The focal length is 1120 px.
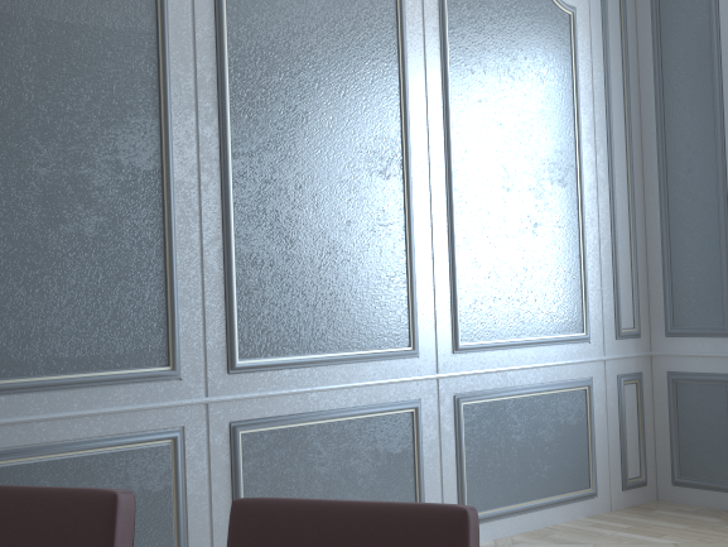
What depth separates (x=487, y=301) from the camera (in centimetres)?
444

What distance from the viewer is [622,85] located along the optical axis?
16.6 feet

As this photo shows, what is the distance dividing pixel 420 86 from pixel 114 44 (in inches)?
50.7

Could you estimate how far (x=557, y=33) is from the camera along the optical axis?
4.78 meters

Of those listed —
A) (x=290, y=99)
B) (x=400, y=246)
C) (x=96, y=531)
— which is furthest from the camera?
(x=400, y=246)

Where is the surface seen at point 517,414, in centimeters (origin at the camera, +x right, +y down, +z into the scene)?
(62, 57, 453)

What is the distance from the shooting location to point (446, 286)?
4.30 metres

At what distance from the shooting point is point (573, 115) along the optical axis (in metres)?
4.82

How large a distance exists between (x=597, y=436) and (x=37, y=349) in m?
2.59

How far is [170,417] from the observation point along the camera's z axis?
3.50 meters

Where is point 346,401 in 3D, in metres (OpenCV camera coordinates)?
(-0.06, 0.45, 3.96)

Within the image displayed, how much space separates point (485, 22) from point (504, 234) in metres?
0.85

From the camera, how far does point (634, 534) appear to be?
4426 millimetres

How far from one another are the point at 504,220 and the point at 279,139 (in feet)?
3.72

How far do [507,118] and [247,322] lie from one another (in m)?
1.52

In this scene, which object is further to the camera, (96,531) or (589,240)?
(589,240)

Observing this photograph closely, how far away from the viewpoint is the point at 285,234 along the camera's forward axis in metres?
3.81

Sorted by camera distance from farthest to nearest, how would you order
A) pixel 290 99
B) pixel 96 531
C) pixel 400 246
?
pixel 400 246
pixel 290 99
pixel 96 531

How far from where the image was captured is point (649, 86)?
5.09 metres

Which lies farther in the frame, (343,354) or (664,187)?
(664,187)

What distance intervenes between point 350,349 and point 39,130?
4.42ft

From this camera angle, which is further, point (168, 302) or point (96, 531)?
point (168, 302)

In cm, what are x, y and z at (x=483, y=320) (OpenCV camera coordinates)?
(47, 18, 442)
